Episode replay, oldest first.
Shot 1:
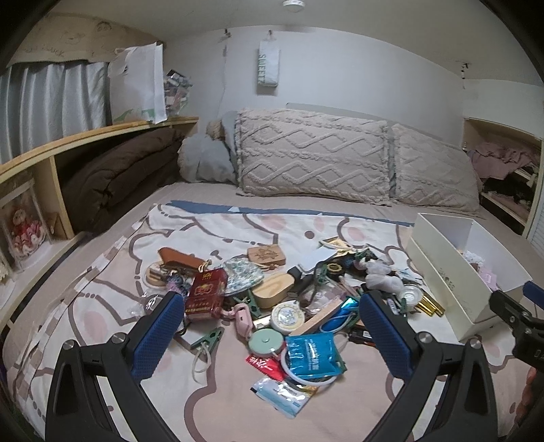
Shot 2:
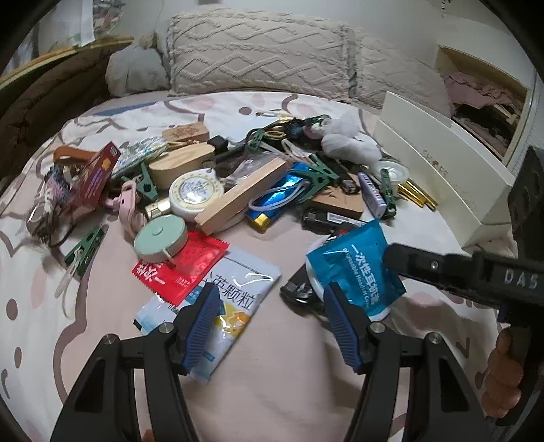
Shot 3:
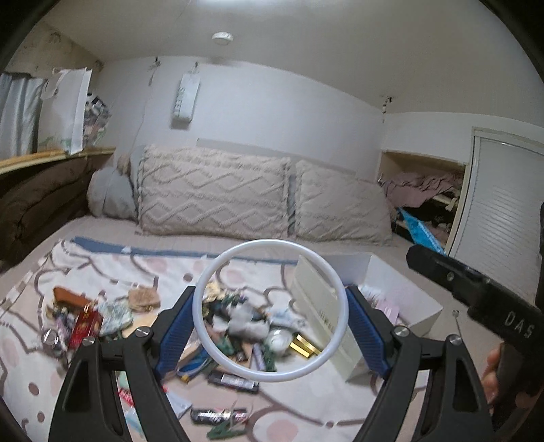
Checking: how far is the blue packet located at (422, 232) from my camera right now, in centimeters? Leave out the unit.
13.1
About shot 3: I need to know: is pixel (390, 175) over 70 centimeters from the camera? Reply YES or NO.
YES
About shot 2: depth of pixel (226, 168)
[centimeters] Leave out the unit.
18.9
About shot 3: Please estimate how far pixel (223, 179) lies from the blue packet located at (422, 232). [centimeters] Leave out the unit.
78.9
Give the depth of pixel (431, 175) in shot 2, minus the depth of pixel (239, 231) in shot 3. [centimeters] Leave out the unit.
-62.4
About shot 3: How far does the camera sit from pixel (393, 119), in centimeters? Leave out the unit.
126.7
